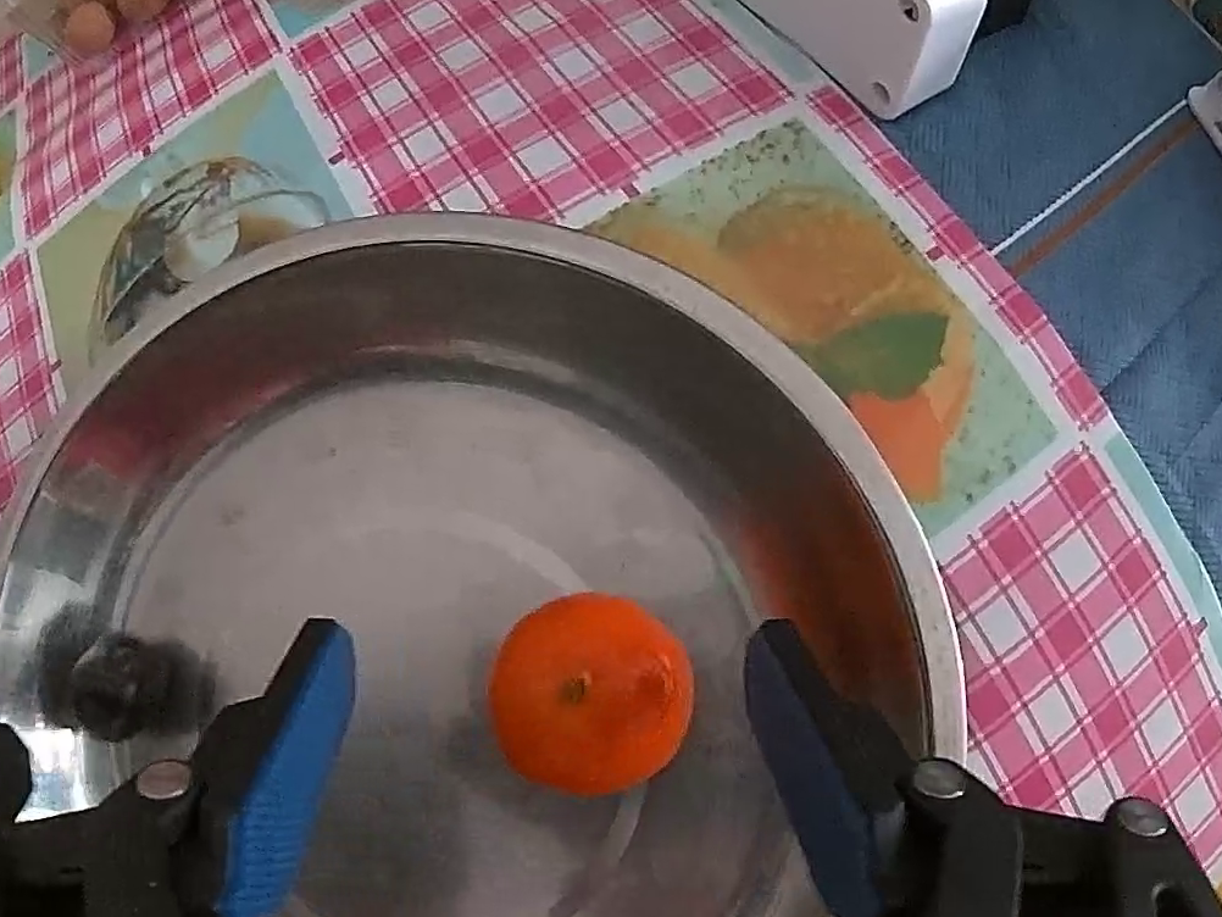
[request] Turning the image 90 degrees counterclockwise, in which half would the steel bowl at (415,431) land, top or bottom?
[reply] bottom
[request] Dragging the steel bowl at (415,431) to the left in the image: toward the centre or away from the centre?
[reply] away from the centre
